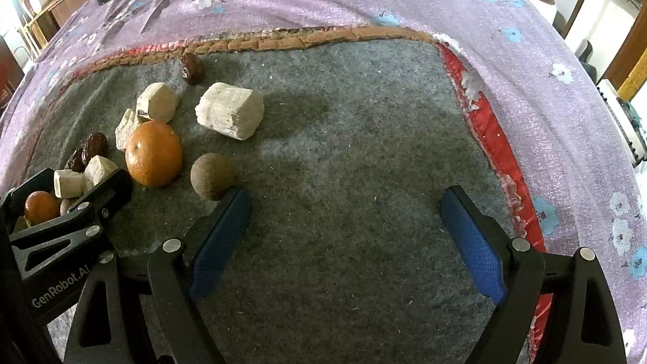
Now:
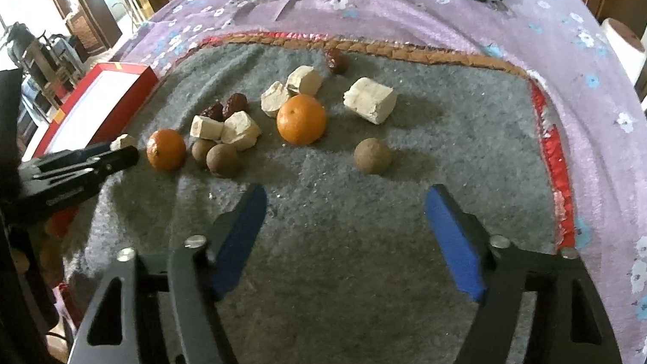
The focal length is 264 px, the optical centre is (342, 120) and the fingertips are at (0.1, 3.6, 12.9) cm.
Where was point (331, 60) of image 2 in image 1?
[184, 69]
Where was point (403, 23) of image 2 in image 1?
[275, 8]
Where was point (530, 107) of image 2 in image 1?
[445, 76]
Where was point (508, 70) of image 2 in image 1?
[408, 37]
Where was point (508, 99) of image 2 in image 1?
[415, 72]
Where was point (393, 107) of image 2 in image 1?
[263, 112]
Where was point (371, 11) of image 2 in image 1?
[239, 2]
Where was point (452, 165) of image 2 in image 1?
[352, 176]
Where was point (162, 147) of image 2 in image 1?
[34, 215]
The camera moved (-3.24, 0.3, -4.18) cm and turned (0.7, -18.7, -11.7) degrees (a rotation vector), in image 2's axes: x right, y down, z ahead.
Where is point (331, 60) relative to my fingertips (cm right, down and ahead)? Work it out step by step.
Match in image 1: (184, 69)
Lens distortion: too large to triangulate
Estimated depth ~ 21.4 cm
Right of the camera = (x - centre x) * depth / focal length = (331 - 342) * 21.4 / 264 = -0.9 cm
Down from the camera = (y - centre y) * depth / focal length = (60 - 120) * 21.4 / 264 = -4.9 cm
Offset = (right, down, depth) - fingertips = (-0.9, -4.9, 21.4) - (0.1, 3.6, 12.9) = (-1.0, -8.5, 8.5) cm
Between the fingers? no
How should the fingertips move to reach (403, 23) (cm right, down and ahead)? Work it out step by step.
Match in image 1: (275, 8)
Lens distortion: too large to triangulate
Estimated depth ~ 26.0 cm
Right of the camera ~ 6.5 cm
Down from the camera ~ -10.2 cm
Offset = (right, down, depth) - fingertips = (6.5, -10.2, 26.0) - (0.1, 3.6, 12.9) = (6.4, -13.8, 13.1) cm
Between the fingers? no
